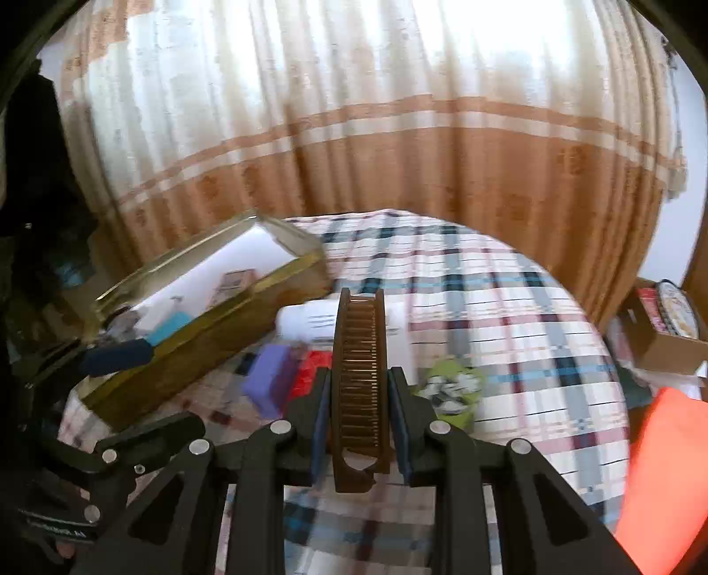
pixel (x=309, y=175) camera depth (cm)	56.5
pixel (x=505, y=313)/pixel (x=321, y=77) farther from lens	pixel (x=321, y=77)
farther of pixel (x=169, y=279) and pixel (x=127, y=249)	pixel (x=127, y=249)
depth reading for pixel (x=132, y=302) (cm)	28.6
